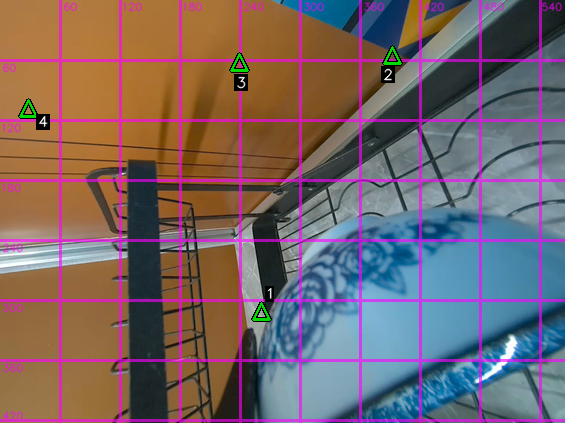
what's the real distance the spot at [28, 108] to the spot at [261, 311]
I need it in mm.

511

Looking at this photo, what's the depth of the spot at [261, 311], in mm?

564

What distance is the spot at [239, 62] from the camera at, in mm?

216

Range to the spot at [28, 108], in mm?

202

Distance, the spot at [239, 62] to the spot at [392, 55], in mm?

163

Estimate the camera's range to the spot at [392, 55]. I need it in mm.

256

